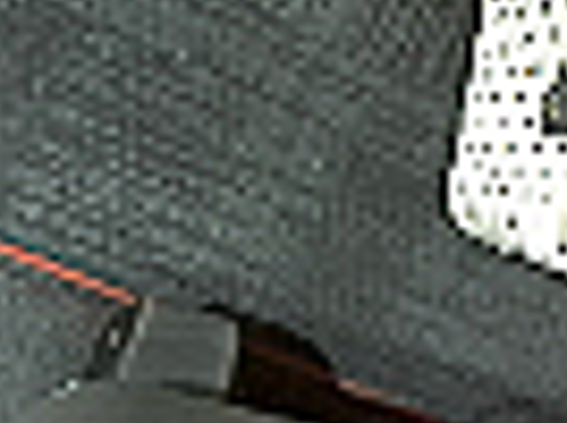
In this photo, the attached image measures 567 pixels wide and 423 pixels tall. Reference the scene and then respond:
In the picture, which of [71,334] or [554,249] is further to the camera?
[71,334]

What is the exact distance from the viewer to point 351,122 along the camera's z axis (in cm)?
46.2

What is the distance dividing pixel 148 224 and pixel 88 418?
188mm

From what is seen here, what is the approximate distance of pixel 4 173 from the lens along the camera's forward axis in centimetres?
44.6

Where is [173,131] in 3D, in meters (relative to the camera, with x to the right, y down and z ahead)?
(-0.061, -0.046, 0.452)

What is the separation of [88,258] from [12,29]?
0.431 ft

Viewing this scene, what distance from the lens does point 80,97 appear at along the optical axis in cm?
44.6

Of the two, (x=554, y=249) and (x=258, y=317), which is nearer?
(x=554, y=249)

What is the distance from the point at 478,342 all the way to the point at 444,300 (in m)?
0.038

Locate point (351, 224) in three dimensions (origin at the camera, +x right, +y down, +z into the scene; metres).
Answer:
(0.043, 0.008, 0.467)

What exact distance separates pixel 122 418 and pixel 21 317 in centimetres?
19.7

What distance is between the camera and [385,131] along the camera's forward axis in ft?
1.522

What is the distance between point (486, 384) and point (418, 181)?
0.143 m

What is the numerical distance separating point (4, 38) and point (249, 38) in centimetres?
13.2

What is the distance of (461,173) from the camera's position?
1.472 ft

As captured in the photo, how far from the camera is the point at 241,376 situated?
18.46 inches

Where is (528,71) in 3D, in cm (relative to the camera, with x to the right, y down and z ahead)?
(12.8, -7.3, 38.6)

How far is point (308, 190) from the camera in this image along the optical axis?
46.3cm

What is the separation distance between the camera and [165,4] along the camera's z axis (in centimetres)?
44.6

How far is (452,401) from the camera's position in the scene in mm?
483
